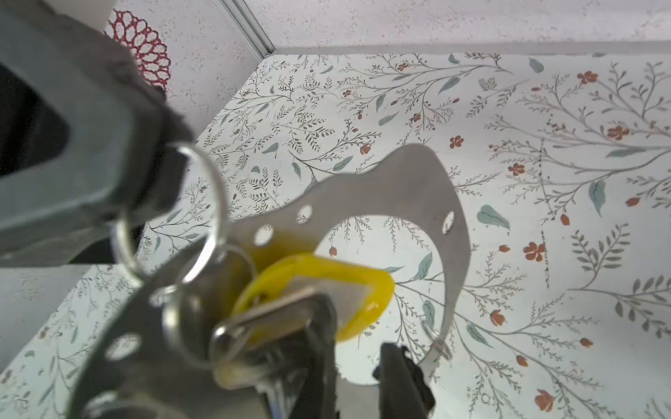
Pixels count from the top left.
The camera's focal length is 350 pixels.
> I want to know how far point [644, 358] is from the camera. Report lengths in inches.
approximately 8.8 in
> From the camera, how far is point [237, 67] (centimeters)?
approximately 77.6 cm
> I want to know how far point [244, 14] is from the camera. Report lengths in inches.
approximately 28.4 in
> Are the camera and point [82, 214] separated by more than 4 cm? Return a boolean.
true
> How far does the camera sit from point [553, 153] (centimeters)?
approximately 31.7 cm
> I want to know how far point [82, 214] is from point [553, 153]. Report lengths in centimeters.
approximately 36.2 cm
